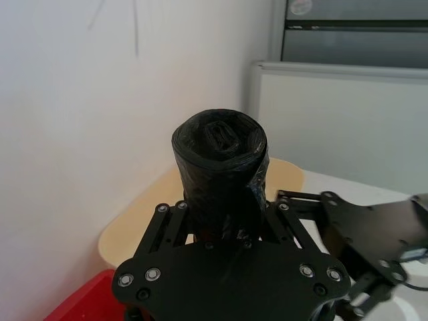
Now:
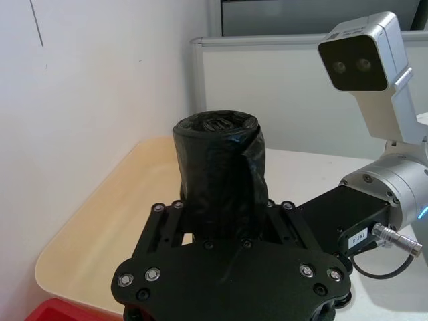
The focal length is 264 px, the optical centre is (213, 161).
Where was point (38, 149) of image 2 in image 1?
[117, 141]
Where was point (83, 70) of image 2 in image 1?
[160, 80]
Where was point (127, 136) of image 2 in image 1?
hidden
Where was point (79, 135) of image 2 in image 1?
[148, 135]
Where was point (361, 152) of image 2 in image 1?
[416, 191]
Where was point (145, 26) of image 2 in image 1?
[215, 46]
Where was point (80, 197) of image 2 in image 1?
[140, 189]
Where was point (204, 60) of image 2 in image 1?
[261, 81]
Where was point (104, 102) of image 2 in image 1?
[172, 109]
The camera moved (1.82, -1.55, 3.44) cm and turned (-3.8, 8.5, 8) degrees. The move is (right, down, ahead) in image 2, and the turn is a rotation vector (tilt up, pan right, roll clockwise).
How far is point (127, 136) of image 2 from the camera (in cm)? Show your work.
Same point in image 1: hidden, so can't triangulate
Depth by eye ~ 53.4 cm
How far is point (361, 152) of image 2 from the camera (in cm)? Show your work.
Same point in image 1: (416, 191)
Lens distortion: small
With the camera's turn undone = (416, 191) rotated by (3.8, -8.5, -8) degrees = (360, 148)
Shift in y = 148 - 152 = -4 px, too small to triangulate
Depth by eye ~ 86.8 cm
